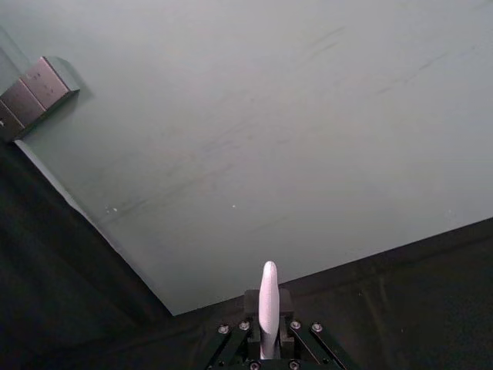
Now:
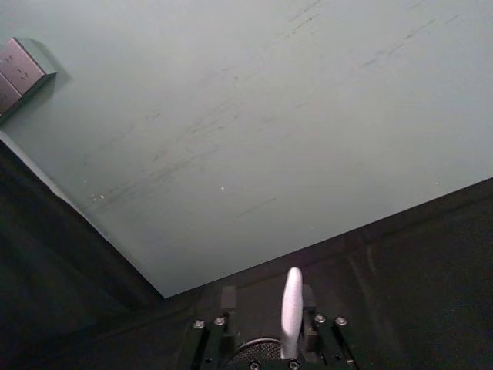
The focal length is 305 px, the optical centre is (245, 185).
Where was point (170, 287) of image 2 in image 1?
[178, 305]
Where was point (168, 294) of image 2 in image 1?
[176, 311]
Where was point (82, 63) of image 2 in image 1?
[104, 81]
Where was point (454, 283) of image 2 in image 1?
[470, 320]
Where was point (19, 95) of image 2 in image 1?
[43, 109]
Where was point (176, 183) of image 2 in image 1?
[189, 200]
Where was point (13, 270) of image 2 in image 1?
[25, 279]
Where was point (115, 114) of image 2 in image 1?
[133, 130]
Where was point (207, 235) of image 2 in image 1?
[217, 252]
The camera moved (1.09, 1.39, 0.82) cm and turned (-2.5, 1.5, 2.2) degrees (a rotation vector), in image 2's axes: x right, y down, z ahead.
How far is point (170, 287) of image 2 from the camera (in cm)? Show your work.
Match in image 1: (178, 305)
Lens distortion: small
Without the rotation = (178, 305) rotated by (2.5, -1.5, -2.2) degrees = (175, 293)
Parallax in y = 293 − 287 = 6 px, too small to triangulate
Estimated depth ≈ 98.9 cm
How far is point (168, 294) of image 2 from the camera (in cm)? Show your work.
Match in image 1: (176, 311)
Lens distortion: small
Without the rotation = (176, 311) rotated by (2.5, -1.5, -2.2) degrees = (173, 299)
Parallax in x = 173 − 168 = 5 px, too small to triangulate
Estimated depth ≈ 100.4 cm
